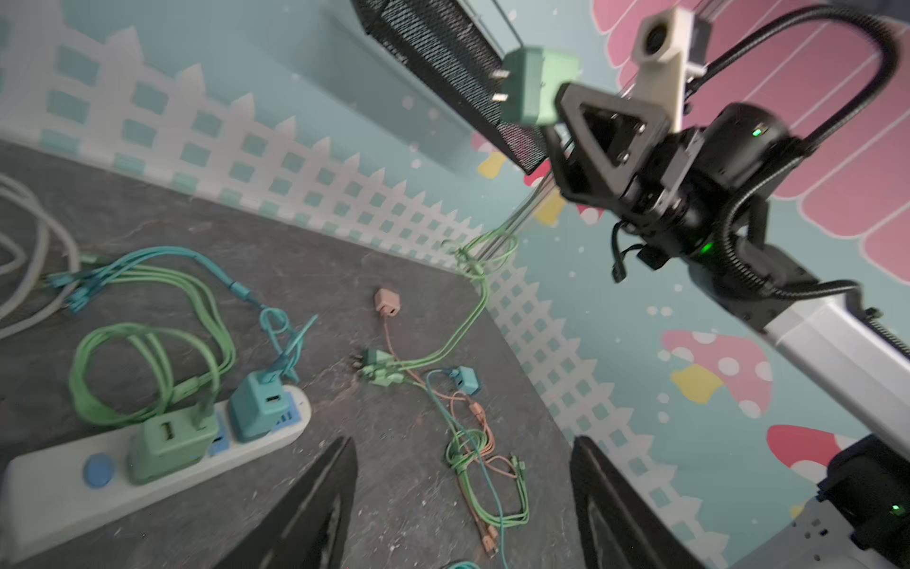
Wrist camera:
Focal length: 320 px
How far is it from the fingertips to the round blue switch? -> 28.5 centimeters.
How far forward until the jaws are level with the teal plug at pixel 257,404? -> 13.3 centimeters.
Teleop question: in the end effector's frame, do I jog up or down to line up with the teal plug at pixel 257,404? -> Down.
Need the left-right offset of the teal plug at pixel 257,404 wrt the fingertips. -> Left 16.8 centimeters.
